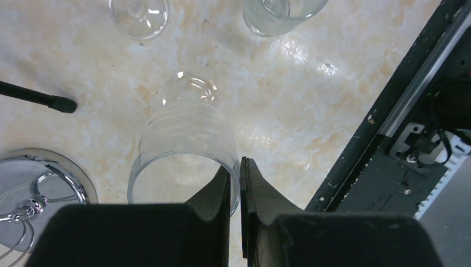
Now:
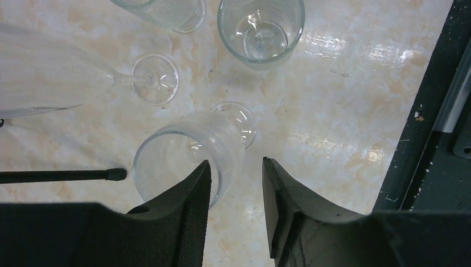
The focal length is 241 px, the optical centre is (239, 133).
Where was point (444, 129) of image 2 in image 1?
[386, 134]
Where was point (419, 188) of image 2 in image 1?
[356, 179]
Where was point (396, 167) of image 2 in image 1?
[343, 158]
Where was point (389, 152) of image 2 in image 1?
[342, 143]
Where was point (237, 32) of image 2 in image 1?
out of view
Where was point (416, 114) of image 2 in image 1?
[370, 117]
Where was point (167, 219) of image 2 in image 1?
on the gripper
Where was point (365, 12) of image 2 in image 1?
[359, 14]
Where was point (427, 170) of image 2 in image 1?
[366, 164]
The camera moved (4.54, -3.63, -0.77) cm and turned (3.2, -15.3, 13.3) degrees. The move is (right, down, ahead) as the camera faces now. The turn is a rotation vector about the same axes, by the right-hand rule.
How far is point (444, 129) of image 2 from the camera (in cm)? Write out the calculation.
Match in image 1: (386, 134)
Lens distortion: small
Corrected for the turn = (386, 134) rotated by (-3.2, 15.3, -13.3) degrees = (490, 99)
Disparity in x = 490 − 444 = 46 px
Pixels from centre = 490 − 239 = 251 px
Depth = (focal length × move right − pixels from centre × move ahead) ÷ disparity = (241 × 4.54 − 251 × (-0.77)) ÷ 46 = (1094.14 − (-193.27)) ÷ 46 = 1287.41 ÷ 46 = 28.0 cm
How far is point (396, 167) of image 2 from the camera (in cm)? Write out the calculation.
Match in image 1: (343, 158)
Lens distortion: small
Corrected for the turn = (343, 158) rotated by (-3.2, 15.3, -13.3) degrees = (437, 140)
Disparity in x = 437 − 396 = 41 px
Pixels from centre = 437 − 239 = 198 px
Depth = (focal length × move right − pixels from centre × move ahead) ÷ disparity = (241 × 4.54 − 198 × (-0.77)) ÷ 41 = (1094.14 − (-152.46)) ÷ 41 = 1246.6 ÷ 41 = 30.4 cm
